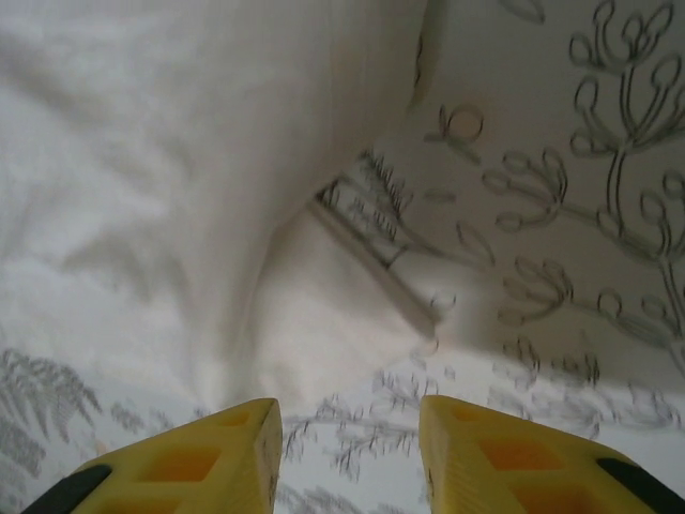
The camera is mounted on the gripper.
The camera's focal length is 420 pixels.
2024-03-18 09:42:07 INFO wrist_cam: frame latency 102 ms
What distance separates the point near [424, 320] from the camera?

0.106 meters

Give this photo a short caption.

Gripper above plain and plant-patterned fabric

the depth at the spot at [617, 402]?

0.093 meters

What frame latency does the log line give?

The log line gives a frame latency of 102 ms.

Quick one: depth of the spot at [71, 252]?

0.160 meters

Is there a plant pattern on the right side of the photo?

Yes, dark line drawings of plants cover the pale fabric there.

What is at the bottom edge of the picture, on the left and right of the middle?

Two yellow gripper fingers

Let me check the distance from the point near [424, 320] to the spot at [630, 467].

0.053 meters

